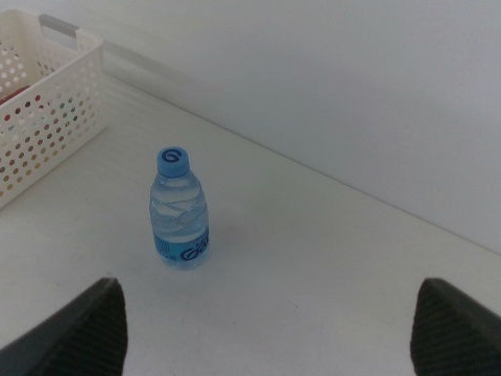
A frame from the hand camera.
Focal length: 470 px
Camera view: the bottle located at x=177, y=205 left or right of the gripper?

Left, as far as I can tell.

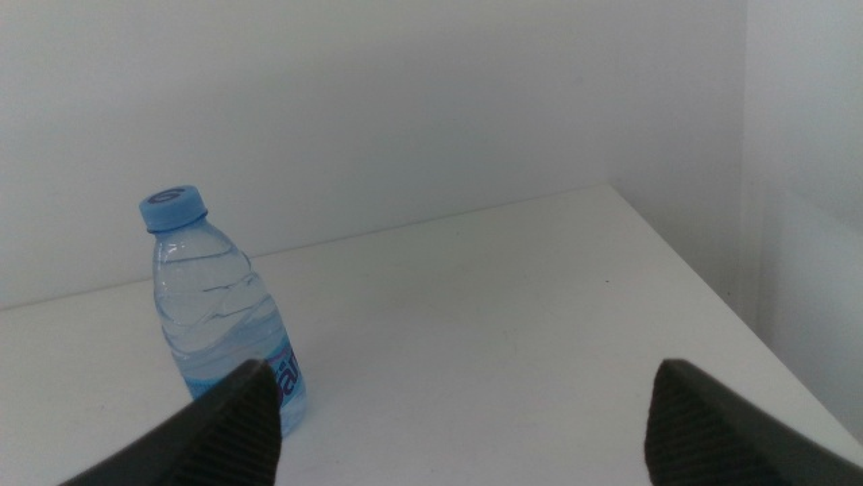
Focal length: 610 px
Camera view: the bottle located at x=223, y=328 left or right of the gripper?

Left, as far as I can tell.

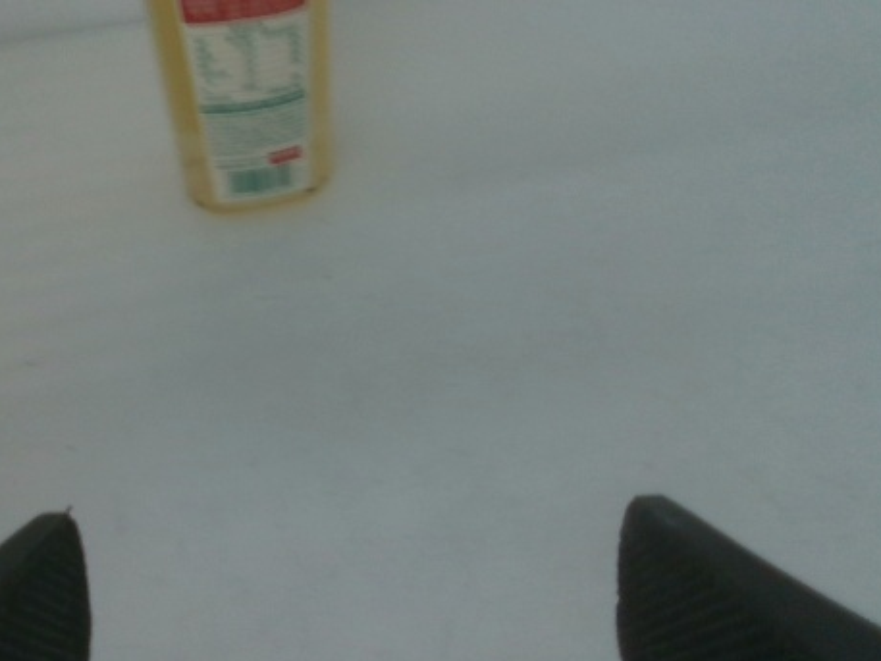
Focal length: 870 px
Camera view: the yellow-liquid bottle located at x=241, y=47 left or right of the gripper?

Left, as far as I can tell.

